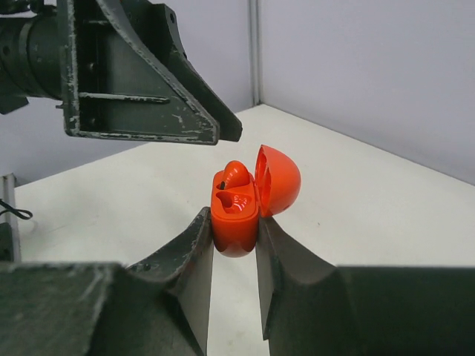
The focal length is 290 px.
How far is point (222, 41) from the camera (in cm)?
83.8
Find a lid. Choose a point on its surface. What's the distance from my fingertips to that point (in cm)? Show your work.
Where the fingertips would meet: at (235, 214), depth: about 14.9 cm
Lid: at (277, 173), depth: about 11.8 cm
Forward = object depth - fingertip depth = 11.8 - 14.9 = -3.1 cm
Right of the fingertips: about 1.8 cm
Down from the fingertips: about -2.0 cm
Total distance = sqrt(forward^2 + right^2 + down^2) = sqrt((-3.1)^2 + 1.8^2 + (-2.0)^2) = 4.1 cm
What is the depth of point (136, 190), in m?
0.578
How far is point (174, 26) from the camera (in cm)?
23.4
